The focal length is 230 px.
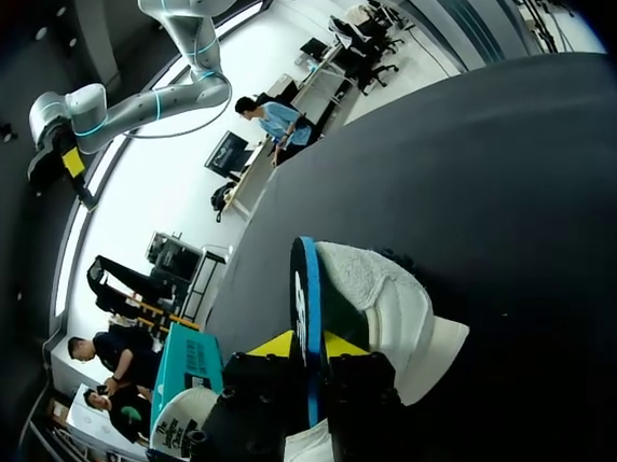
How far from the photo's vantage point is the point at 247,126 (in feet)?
9.809

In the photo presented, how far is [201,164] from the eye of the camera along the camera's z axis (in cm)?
273.9

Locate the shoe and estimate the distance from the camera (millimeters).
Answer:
(397, 304), 104 millimeters

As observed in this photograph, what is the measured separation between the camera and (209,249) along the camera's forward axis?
9.232 feet

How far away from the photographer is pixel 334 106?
12.046ft

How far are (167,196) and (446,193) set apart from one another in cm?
309.7

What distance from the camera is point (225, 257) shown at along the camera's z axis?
273.7 centimetres

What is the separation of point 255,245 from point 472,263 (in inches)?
23.01

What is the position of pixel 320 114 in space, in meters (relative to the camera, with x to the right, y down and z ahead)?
(0.211, -2.020, 3.579)

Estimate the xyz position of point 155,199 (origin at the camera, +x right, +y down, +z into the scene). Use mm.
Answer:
(-1981, -438, 2471)

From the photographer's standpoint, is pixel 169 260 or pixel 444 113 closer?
pixel 444 113

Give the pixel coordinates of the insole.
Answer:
[303, 284]

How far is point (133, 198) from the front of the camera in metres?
2.319

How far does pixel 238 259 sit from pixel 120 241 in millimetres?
2691

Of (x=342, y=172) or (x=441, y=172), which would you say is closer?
(x=441, y=172)

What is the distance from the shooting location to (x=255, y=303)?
1.477 feet

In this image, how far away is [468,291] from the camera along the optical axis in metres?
0.137

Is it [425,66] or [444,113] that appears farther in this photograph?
[425,66]

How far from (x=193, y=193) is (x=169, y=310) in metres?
1.514
